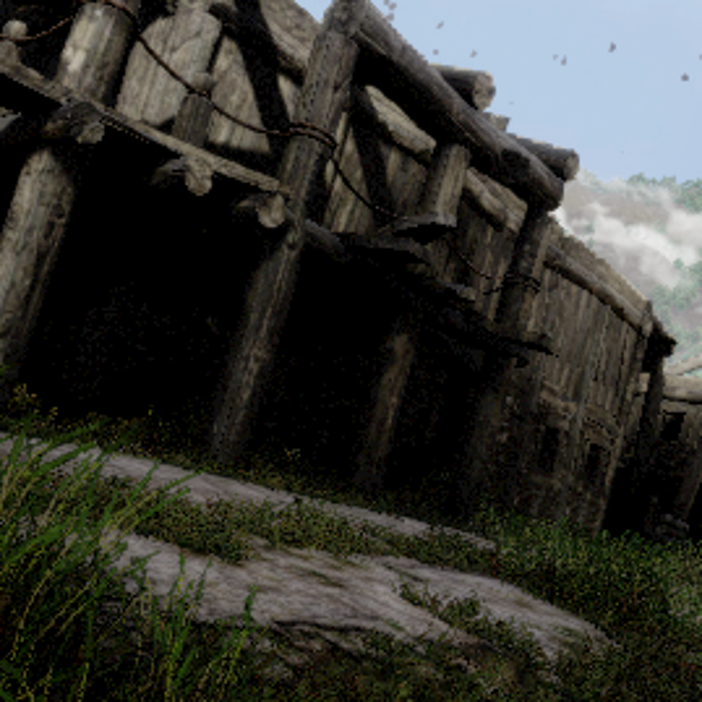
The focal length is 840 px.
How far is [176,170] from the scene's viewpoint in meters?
6.88

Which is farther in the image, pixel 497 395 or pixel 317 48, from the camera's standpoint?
pixel 497 395

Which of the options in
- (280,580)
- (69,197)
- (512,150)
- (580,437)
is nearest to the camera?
(280,580)

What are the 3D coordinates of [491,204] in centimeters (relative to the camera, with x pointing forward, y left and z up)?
(1486, -237, 238)

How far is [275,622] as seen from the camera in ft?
9.92

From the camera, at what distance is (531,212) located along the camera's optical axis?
472 inches

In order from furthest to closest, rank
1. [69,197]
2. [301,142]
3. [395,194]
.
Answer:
[395,194], [301,142], [69,197]

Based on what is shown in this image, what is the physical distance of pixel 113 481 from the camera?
439 cm

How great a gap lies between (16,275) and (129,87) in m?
4.70

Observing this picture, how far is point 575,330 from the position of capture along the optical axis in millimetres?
18051

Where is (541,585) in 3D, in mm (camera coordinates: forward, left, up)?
(6375, -1470, -1841)

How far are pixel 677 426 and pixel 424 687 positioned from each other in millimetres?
28480

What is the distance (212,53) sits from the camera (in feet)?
32.9

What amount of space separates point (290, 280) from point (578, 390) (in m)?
12.0

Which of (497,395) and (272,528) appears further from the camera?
(497,395)

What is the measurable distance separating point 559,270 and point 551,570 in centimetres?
1117

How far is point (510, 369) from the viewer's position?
1166cm

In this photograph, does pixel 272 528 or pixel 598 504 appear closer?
pixel 272 528

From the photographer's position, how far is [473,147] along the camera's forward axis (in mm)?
10382

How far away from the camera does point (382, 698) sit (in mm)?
2659

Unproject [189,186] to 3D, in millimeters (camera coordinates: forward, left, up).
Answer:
(6851, 1307, 1276)

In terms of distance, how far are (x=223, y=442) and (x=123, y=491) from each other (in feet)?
11.3

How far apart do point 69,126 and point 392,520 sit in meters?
4.25
